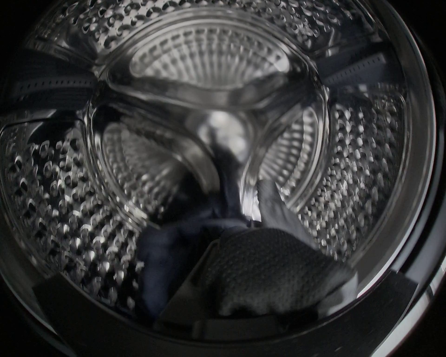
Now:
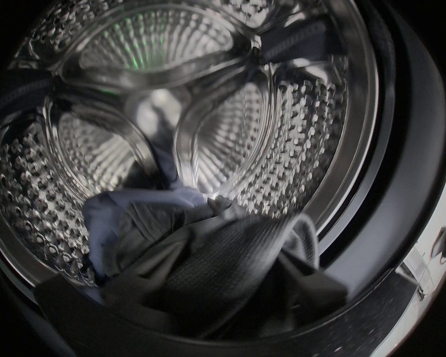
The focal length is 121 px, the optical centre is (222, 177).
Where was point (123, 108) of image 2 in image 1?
[186, 126]
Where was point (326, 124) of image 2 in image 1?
[383, 151]
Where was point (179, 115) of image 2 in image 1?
[248, 139]
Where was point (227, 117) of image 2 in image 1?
[288, 142]
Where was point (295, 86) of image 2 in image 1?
[351, 111]
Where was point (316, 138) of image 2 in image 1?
[374, 164]
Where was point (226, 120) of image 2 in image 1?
[286, 145]
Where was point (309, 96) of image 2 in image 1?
[366, 122]
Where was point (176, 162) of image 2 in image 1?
[240, 188]
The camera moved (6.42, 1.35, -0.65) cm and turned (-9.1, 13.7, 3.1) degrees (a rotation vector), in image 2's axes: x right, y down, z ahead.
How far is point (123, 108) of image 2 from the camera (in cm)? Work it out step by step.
In image 1: (186, 126)
Lens distortion: too large to triangulate
Depth: about 14.1 cm
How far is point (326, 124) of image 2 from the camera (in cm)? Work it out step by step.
In image 1: (383, 151)
Lens distortion: too large to triangulate
Depth: about 15.8 cm
